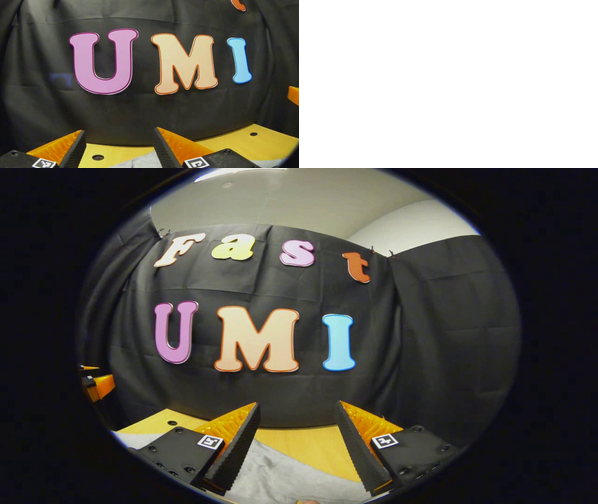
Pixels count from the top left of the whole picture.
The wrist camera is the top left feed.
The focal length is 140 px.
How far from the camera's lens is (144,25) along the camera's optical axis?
0.593 meters

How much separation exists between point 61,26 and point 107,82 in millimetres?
402

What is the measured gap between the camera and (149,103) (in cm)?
62.0

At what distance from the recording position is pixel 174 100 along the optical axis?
642 mm

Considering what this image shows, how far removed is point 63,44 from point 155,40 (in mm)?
439

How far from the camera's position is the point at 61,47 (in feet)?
1.736

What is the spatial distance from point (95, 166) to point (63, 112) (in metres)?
0.332

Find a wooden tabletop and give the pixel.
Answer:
(244, 142)

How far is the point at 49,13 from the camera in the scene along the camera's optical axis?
19.28 inches

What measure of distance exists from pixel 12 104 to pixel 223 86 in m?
1.090

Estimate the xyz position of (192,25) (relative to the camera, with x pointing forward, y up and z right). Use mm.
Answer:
(635, 329, 241)

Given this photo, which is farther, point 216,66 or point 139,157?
point 216,66

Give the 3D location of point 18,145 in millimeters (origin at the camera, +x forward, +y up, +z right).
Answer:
(443, -451, -699)

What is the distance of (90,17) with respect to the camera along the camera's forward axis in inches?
21.59

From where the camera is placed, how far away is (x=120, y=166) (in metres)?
0.445

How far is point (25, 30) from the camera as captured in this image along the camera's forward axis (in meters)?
0.445
